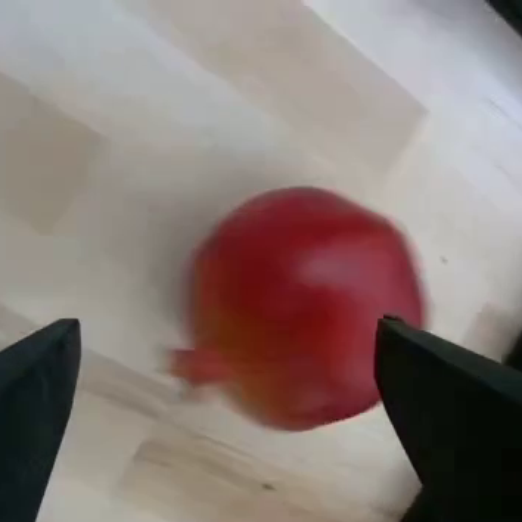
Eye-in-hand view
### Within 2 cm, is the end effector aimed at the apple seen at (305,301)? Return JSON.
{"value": false}

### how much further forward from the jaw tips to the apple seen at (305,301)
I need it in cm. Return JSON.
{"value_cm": 4.9}

